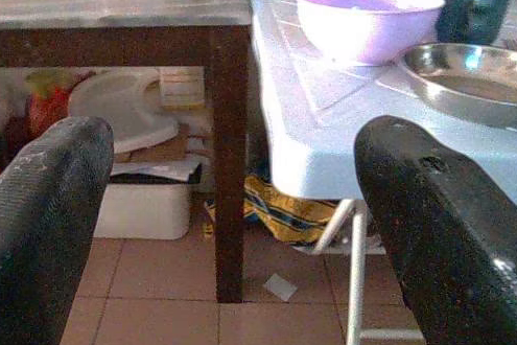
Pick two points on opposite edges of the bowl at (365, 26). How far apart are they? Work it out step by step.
Real span ≈ 11.8 cm
Opposite edges: (302, 26), (433, 26)
Span in the image = 433 − 302 = 131 px
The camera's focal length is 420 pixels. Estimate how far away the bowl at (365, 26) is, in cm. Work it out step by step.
Distance from the camera = focal length × real span ÷ span in the image = 420 × 11.8 ÷ 131 = 37.8 cm
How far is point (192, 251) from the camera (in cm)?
106.0
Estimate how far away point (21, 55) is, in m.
0.675
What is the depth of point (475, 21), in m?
0.412
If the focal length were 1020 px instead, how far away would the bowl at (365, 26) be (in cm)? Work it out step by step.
Distance from the camera = focal length × real span ÷ span in the image = 1020 × 11.8 ÷ 131 = 91.9 cm
